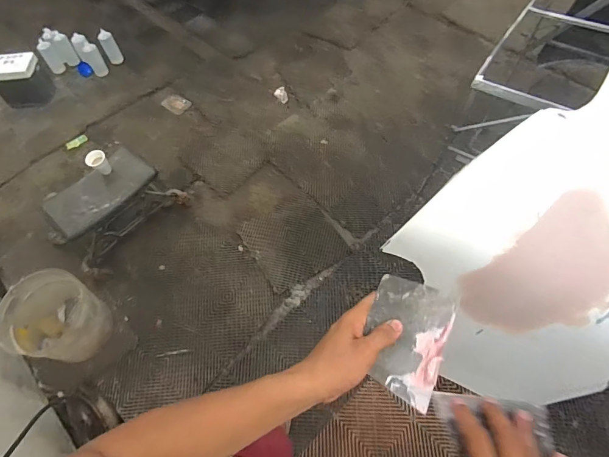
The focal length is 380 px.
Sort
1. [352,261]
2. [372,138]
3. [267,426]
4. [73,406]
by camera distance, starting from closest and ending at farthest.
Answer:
[267,426] → [73,406] → [352,261] → [372,138]

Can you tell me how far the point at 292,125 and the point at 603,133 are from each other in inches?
60.17

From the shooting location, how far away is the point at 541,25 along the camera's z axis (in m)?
1.35

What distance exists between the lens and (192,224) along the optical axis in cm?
182.6

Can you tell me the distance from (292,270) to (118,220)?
30.76 inches

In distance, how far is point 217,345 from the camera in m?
1.53

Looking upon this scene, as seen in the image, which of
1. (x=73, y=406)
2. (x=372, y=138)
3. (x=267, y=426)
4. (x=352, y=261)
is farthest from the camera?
(x=372, y=138)

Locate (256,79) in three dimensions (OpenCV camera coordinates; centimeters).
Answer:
(-30.1, -92.3, 232.2)

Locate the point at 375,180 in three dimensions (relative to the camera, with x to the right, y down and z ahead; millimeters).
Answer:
(354, -243, 1932)

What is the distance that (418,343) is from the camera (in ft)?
1.51

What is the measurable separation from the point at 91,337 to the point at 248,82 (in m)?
1.66

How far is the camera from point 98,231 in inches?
60.29

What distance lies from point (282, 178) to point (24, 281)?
1.20 meters

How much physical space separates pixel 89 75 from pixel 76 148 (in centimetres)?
63.1

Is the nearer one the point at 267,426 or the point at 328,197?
the point at 267,426

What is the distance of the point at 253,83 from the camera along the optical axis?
228.8 centimetres

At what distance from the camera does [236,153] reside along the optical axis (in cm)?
202.9

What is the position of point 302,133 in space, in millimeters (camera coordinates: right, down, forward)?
(-13, -523, 2069)

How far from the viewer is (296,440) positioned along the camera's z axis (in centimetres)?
131.6

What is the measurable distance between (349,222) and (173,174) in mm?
957

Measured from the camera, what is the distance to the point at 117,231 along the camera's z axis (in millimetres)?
1622

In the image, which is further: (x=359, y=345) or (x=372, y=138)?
(x=372, y=138)
